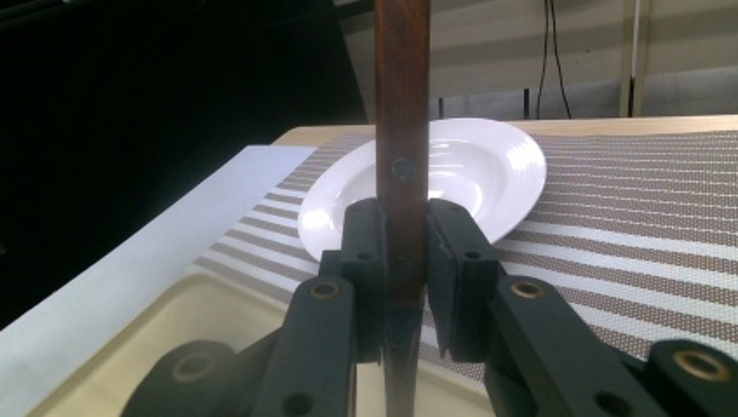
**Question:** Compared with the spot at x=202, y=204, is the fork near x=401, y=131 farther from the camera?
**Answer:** no

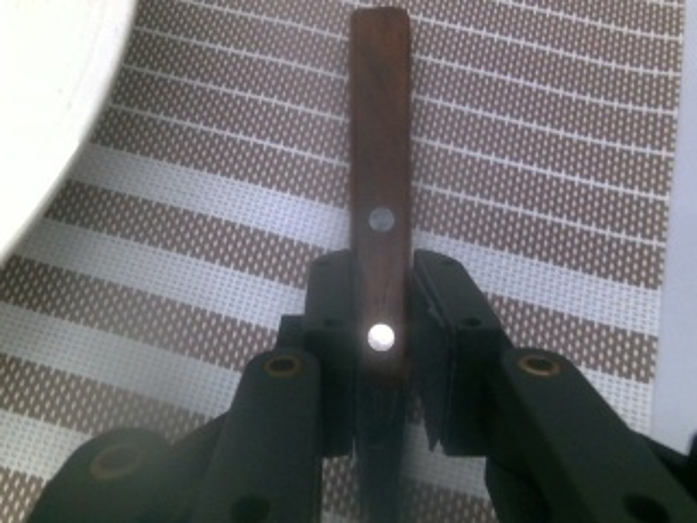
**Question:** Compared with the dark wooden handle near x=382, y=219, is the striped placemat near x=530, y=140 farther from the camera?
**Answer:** yes

